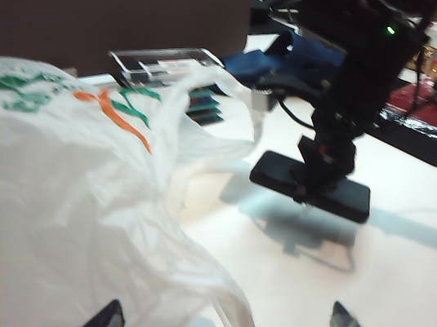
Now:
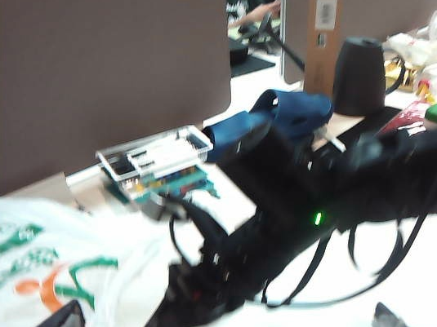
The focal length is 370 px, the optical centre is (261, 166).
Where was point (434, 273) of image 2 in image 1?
[418, 205]
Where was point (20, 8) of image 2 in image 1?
out of view
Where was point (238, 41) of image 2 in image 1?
[262, 3]
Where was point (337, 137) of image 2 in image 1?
hidden
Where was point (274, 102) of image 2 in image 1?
[288, 48]
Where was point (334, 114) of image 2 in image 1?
hidden
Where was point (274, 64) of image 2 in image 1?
[293, 29]
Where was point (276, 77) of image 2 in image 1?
hidden
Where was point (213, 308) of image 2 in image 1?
moved
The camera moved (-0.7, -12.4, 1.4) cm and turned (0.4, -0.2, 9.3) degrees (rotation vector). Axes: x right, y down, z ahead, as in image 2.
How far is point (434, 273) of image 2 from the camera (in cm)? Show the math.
Same point in image 1: (418, 205)
Lens distortion: small
With the camera's turn undone = (418, 205) rotated by (-0.4, 0.2, -9.3) degrees = (424, 182)
Parallax in y = 182 − 273 = -91 px
Pixels from centre = 182 − 166 = 16 px
Depth = (focal length × move down − pixels from centre × move ahead) ÷ parallax = (370 × (-12.4) − 16 × 1.4) ÷ (-91) = (-4588 − 22.4) ÷ (-91) = -4610.4 ÷ (-91) = 50.7 cm
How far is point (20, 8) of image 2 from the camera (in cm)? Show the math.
Same point in image 1: out of view, so can't triangulate
Depth by eye ≈ 51.4 cm
